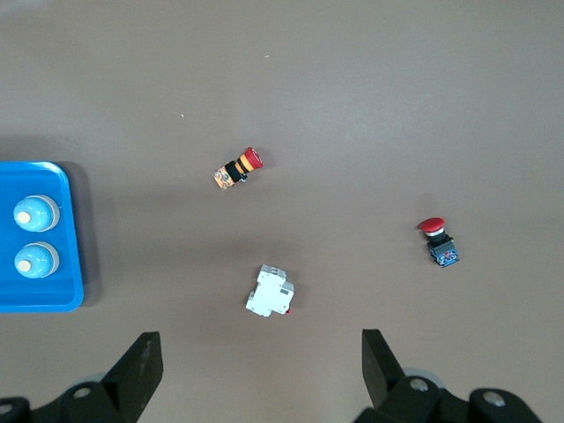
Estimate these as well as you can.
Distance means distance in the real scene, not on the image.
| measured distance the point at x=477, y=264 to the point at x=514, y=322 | 13.4 cm. |
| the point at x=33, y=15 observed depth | 53.8 cm. |
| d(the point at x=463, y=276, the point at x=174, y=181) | 52.8 cm. |
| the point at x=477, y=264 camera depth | 59.3 cm. |
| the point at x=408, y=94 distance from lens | 54.3 cm. |
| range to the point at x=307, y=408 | 65.5 cm. |
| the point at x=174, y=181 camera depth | 58.1 cm. |
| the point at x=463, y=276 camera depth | 59.7 cm. |
